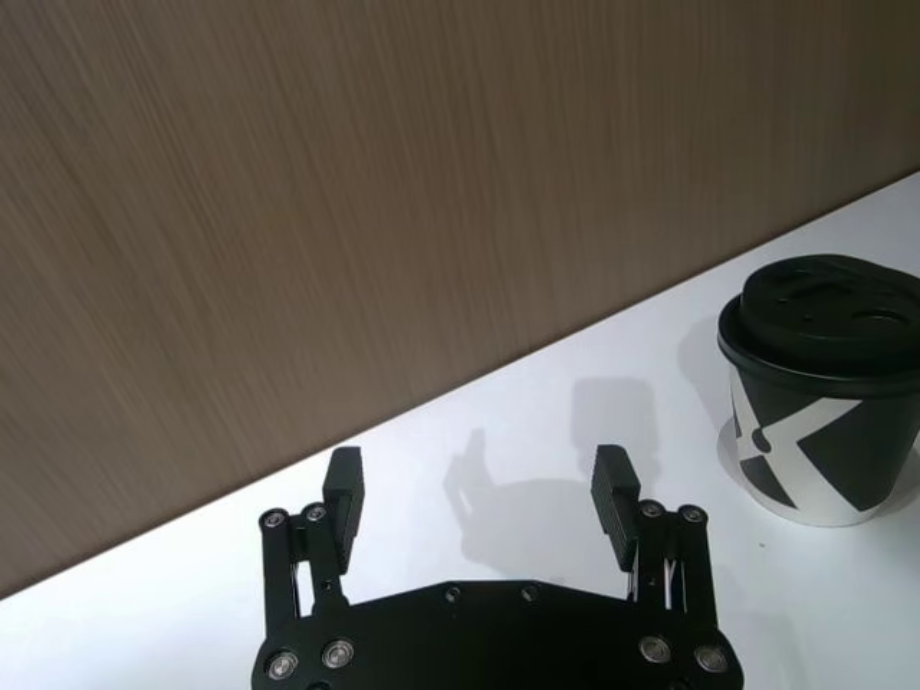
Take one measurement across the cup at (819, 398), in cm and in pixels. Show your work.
Real span ≈ 12.7 cm
Edge pixels: (819, 256), (819, 525)
Span in pixels = 525 − 256 = 269 px
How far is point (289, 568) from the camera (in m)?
0.144
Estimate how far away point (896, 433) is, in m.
0.228
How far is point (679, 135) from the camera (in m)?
0.448
